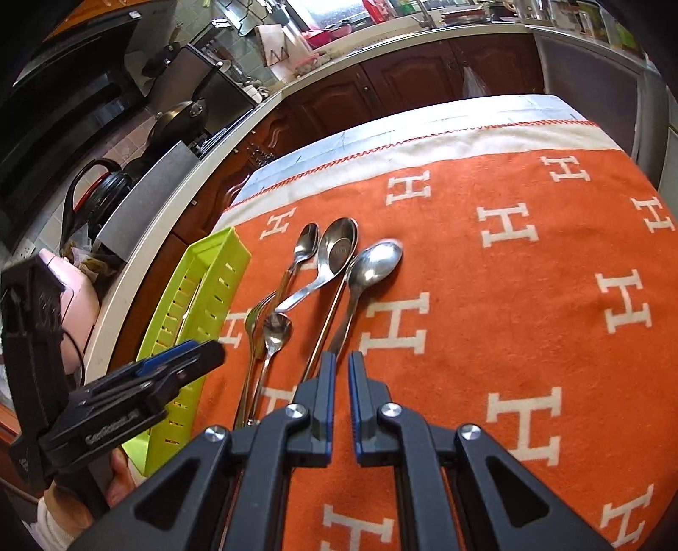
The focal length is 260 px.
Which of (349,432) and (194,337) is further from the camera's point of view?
(194,337)

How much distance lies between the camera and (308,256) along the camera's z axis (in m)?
0.251

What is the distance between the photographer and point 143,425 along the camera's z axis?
0.272 ft

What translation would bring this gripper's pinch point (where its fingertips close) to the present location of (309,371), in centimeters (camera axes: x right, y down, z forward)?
(-2.3, 2.1, 5.3)

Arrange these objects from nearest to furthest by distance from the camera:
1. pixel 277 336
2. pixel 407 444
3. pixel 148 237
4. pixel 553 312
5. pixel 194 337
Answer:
pixel 407 444, pixel 553 312, pixel 277 336, pixel 194 337, pixel 148 237

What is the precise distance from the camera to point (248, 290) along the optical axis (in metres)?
0.277

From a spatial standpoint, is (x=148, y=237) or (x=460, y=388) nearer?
(x=460, y=388)

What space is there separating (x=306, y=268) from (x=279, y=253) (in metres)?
0.056

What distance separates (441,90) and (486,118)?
0.755 meters

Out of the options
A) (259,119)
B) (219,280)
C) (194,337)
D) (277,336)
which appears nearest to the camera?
(277,336)

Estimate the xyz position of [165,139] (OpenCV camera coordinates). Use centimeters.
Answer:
(-57.4, -50.2, 59.4)

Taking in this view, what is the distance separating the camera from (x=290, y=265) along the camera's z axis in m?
0.264

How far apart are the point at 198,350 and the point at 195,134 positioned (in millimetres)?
911

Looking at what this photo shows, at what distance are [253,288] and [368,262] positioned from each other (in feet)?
0.460

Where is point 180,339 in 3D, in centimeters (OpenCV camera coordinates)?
(-15.4, 4.5, 21.3)

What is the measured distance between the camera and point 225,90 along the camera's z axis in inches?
28.44

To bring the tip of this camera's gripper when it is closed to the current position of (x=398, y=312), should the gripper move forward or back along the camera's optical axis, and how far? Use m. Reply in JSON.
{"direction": "forward", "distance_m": 0.047}

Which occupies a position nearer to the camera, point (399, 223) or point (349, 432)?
point (349, 432)

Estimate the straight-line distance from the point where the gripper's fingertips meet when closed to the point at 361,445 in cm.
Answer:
6.2

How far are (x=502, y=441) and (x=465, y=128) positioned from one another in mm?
345

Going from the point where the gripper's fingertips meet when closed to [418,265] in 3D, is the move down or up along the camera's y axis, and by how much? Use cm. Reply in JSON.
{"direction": "up", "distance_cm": 5.6}

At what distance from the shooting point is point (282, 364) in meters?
0.200

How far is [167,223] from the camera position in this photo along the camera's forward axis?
425 mm

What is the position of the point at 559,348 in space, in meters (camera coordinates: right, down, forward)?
(0.128, 0.033, 0.108)

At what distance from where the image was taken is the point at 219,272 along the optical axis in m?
0.266

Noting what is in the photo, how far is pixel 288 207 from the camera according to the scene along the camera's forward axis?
337 mm

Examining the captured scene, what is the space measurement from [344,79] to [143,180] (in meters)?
0.825
